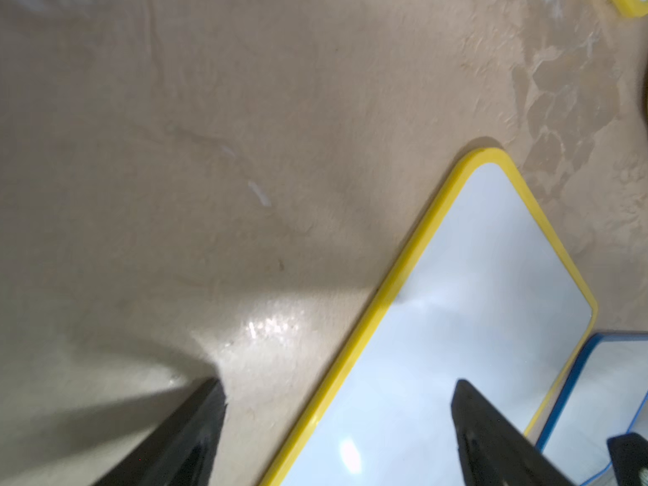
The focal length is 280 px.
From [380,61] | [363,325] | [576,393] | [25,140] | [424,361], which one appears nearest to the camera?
[25,140]

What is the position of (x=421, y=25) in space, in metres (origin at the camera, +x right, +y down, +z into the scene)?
(0.028, -0.059, 0.079)

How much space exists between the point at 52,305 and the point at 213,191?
0.136ft

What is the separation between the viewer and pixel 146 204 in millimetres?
69

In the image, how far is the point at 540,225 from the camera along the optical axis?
0.430 ft

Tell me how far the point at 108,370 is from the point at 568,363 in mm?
262

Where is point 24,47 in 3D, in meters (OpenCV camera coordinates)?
(-0.054, -0.033, 0.054)

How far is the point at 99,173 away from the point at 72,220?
0.011 metres

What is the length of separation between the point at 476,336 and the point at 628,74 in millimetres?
136

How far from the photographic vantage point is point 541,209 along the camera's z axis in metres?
0.128

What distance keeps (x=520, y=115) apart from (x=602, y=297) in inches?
6.34

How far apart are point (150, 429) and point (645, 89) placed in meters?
0.248

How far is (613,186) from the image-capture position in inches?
5.78

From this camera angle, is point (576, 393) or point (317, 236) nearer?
point (317, 236)

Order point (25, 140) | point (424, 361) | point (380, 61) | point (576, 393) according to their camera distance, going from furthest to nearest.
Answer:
point (576, 393), point (424, 361), point (380, 61), point (25, 140)

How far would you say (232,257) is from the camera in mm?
80

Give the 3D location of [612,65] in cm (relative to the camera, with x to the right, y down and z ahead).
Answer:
(12.9, -7.4, 11.6)

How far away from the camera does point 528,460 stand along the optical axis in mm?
61

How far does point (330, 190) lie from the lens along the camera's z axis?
0.085 metres

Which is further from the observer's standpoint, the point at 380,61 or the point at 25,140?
the point at 380,61

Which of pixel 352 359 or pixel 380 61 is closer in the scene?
pixel 380 61

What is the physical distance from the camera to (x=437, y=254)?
108 millimetres

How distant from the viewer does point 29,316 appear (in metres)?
0.066
